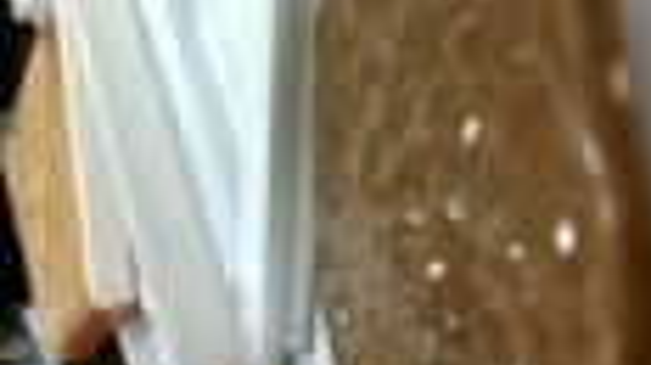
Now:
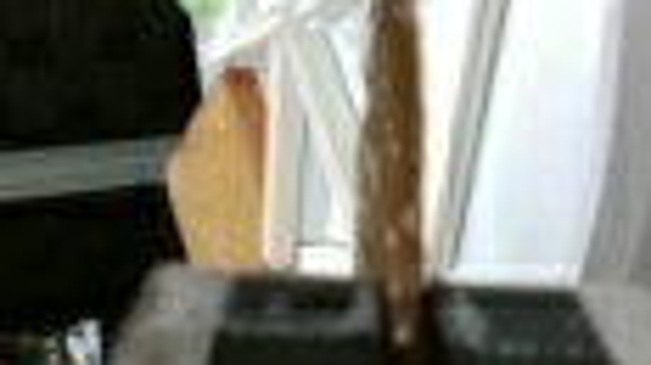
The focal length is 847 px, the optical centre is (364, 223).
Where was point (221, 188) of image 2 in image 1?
[51, 185]
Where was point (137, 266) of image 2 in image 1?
hidden
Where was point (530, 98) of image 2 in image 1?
hidden
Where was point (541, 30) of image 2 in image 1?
out of view
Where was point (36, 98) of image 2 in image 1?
out of view
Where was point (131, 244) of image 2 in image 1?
hidden
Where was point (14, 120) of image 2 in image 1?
out of view
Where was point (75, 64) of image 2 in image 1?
out of view
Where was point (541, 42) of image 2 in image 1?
out of view
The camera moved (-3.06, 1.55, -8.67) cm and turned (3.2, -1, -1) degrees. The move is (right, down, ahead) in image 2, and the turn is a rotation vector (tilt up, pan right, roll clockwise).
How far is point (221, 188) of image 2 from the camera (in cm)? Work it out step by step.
Match in image 1: (51, 185)
Lens distortion: small
With the camera's turn undone = (51, 185) rotated by (-3.2, 1, 1) degrees = (68, 227)
Disparity in x = 68 − 221 = -153 px
Pixels from centre = 68 − 364 = -296 px
Depth = (focal length × move right − pixels from centre × move ahead) / disparity = (847 × (-3.06) − (-296) × (-8.67)) / (-153) = (-2591.82 − 2566.32) / (-153) = -5158.14 / (-153) = 33.7 cm
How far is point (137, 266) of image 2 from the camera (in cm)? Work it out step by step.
Match in image 1: hidden, so can't triangulate
Depth ≈ 96.9 cm
